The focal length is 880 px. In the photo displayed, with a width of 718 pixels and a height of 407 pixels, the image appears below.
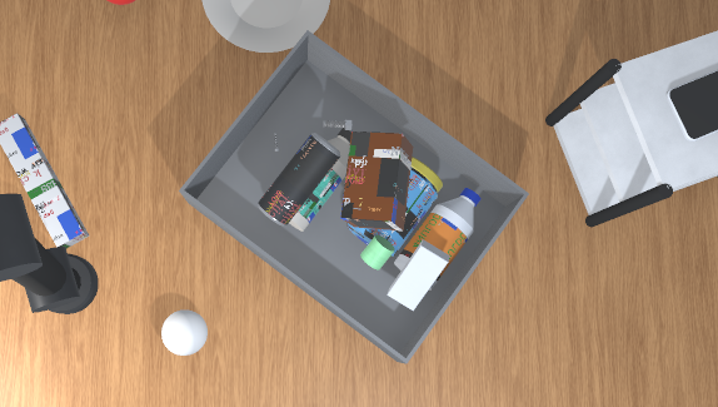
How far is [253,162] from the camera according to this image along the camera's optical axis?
1.373 metres

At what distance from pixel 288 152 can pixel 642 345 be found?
2.045 feet

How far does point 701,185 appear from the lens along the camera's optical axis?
1420 millimetres

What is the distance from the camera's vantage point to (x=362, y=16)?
1.425 metres

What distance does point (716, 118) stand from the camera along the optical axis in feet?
3.698

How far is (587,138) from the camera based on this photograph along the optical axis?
1.403 m

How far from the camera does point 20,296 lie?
132.1 cm

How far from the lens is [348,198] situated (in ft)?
4.014

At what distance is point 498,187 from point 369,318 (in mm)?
278

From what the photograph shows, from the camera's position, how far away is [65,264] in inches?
47.61

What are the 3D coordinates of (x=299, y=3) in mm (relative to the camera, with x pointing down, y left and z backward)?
(-322, 96, -1417)

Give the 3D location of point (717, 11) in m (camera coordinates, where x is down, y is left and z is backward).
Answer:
(-0.316, -0.592, -1.468)

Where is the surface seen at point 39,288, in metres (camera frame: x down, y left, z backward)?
(0.106, 0.400, -1.100)

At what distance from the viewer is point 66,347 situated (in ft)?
4.312
